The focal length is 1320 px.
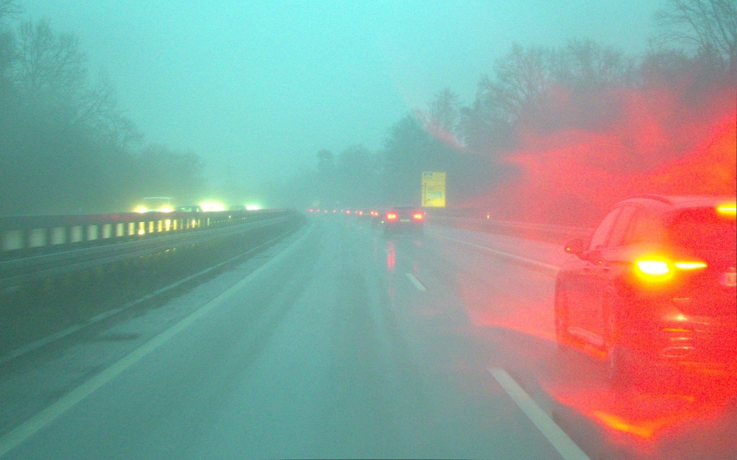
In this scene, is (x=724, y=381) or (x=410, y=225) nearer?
(x=724, y=381)

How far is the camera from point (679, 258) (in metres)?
9.03

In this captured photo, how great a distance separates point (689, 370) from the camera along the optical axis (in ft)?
29.3

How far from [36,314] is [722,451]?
9.13 meters

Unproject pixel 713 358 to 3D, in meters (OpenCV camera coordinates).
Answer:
(2.34, 0.89, 8.87)

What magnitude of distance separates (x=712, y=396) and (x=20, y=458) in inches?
180

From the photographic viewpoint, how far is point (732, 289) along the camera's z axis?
350 inches

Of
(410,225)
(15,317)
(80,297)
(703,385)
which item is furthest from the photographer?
(410,225)

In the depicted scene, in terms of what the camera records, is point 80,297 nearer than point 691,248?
No

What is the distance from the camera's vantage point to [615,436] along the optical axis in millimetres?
8973

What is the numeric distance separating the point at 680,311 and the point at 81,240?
13.2 m

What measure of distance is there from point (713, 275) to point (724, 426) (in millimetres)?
1022

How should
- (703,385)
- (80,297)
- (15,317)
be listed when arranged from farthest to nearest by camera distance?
(80,297), (15,317), (703,385)

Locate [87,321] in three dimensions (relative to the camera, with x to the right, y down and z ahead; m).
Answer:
(-3.36, 1.15, 15.86)

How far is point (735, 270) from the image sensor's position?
8.97 meters

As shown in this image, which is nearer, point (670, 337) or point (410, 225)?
point (670, 337)

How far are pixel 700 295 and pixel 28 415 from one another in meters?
4.80

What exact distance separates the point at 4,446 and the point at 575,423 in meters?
3.78

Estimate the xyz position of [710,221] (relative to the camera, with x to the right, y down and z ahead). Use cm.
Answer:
(238, -2, 909)

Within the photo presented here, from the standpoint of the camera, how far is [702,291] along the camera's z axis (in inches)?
356

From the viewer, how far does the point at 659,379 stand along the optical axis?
9.02 m

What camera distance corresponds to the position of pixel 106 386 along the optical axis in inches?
435

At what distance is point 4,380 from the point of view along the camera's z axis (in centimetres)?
1118
